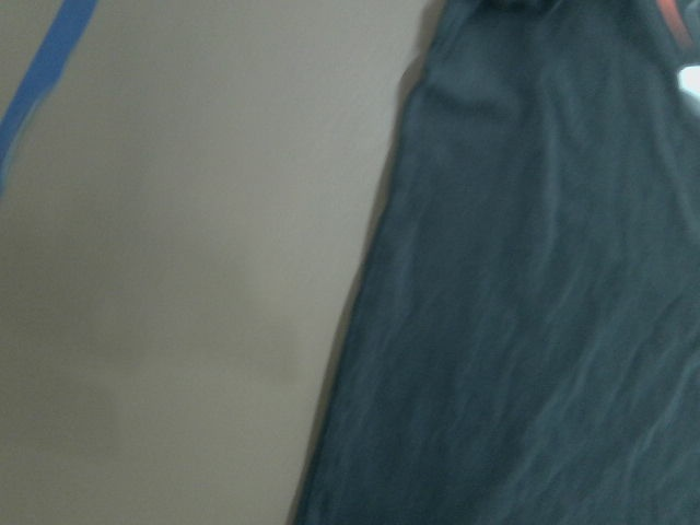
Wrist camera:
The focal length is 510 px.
- What's the distance from my viewpoint to the spot at x=299, y=339? Answer in a sentence.
- In this image, the depth of the spot at x=299, y=339 is roughly 8.4 in.
- Give an estimate of the distance between the spot at x=490, y=144 and the spot at x=299, y=339. Answer in a sentence.
- The spot at x=490, y=144 and the spot at x=299, y=339 are 5.4 in apart.
- At what distance from the camera does the spot at x=445, y=76 appear? Answer in a sentence.
- The camera is separated from the spot at x=445, y=76 by 9.6 in.
- Taking depth into account, what's the distance between the spot at x=418, y=258 and the spot at x=445, y=76? Answer in a sentence.
- As the crow flies, the spot at x=418, y=258 to the spot at x=445, y=76 is 3.5 in.
- The spot at x=411, y=413 and the spot at x=111, y=326: distance? Answer in a sentence.
- A straight line from the spot at x=411, y=413 to the spot at x=111, y=326 would be 5.3 in long.
- Is the spot at x=436, y=173 further away from the camera than the spot at x=111, y=326?
- yep
- What depth does the camera see the spot at x=418, y=258 at? Answer in a sentence.
- Looking through the camera, the spot at x=418, y=258 is about 9.5 in away.
